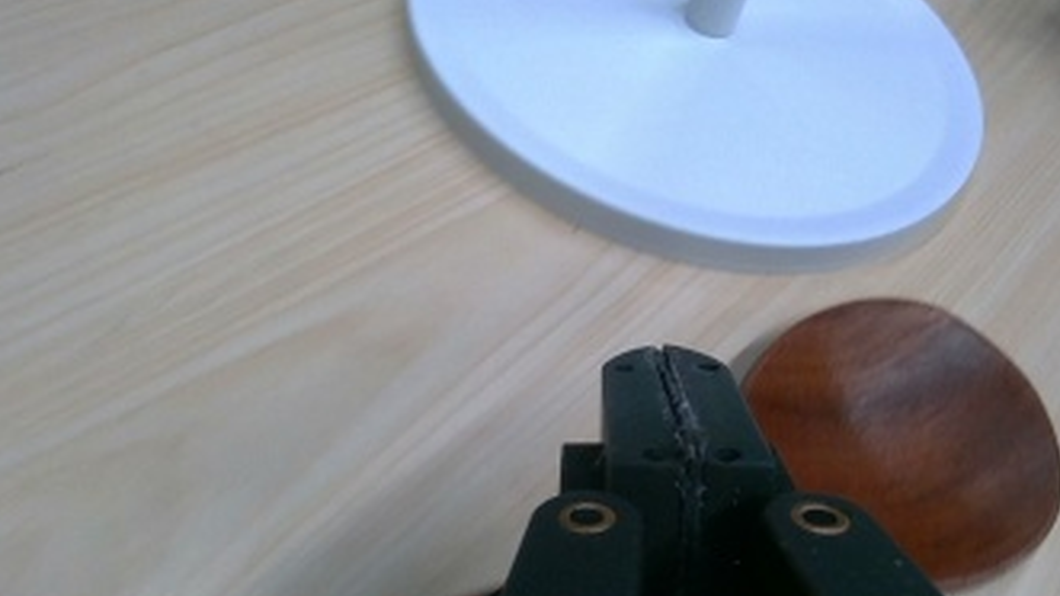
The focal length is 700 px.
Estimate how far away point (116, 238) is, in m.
0.166
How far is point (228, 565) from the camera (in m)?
0.135
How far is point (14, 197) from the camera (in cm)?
16.7
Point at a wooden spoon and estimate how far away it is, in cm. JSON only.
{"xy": [898, 408], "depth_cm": 18.0}
